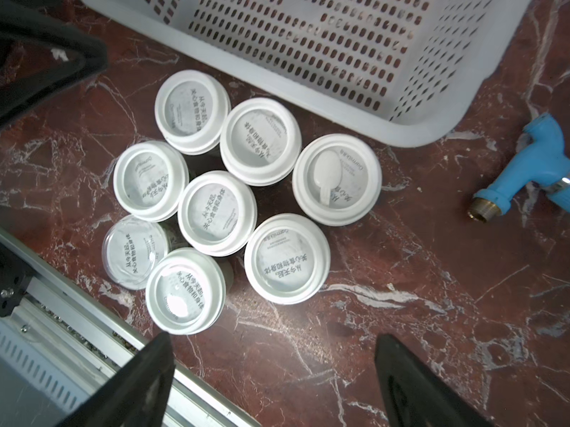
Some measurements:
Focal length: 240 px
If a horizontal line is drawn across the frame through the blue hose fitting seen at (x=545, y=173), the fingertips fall below it.
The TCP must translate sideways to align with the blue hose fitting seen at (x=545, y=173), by 244 mm right.
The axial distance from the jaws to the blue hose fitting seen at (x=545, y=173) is 145 mm.
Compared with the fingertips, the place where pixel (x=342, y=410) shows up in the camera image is lower.
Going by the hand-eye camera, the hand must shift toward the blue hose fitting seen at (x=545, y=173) up.
